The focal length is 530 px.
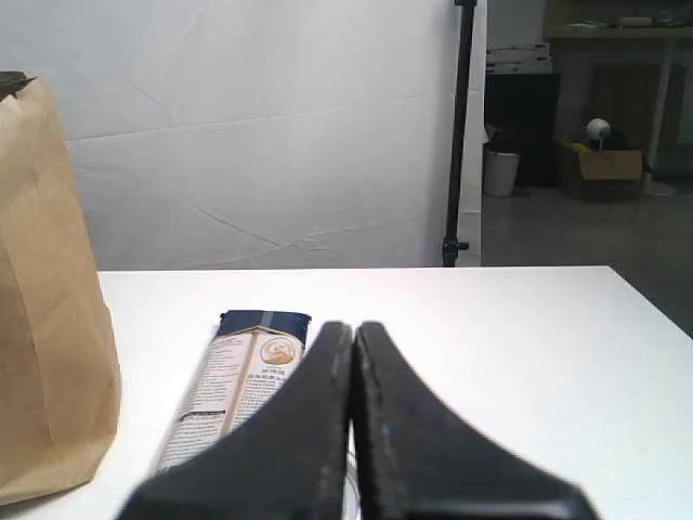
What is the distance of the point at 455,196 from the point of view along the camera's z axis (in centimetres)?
98.0

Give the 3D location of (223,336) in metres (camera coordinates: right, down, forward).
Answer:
(-0.127, 0.102, 0.557)

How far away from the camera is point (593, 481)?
403mm

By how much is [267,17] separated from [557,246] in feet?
7.046

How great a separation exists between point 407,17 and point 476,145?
0.258m

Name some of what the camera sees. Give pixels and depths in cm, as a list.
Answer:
- bag (49, 294): 33.2 cm
- blue noodle packet (234, 379): 47.8 cm

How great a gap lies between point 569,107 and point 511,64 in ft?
1.403

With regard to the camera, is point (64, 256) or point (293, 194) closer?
point (64, 256)

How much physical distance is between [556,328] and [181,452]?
0.423 m

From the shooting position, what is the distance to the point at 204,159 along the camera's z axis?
38.50 inches

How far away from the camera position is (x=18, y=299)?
294 mm

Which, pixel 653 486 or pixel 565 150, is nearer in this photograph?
pixel 653 486

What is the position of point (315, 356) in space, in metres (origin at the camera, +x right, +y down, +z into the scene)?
(-0.005, 0.022, 0.097)

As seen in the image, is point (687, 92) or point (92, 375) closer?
point (92, 375)

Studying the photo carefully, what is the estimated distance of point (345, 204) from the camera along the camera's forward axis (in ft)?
3.310

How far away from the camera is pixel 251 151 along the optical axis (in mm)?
972

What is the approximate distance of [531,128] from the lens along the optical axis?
3192 millimetres

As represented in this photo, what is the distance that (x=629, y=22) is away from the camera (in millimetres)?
3017
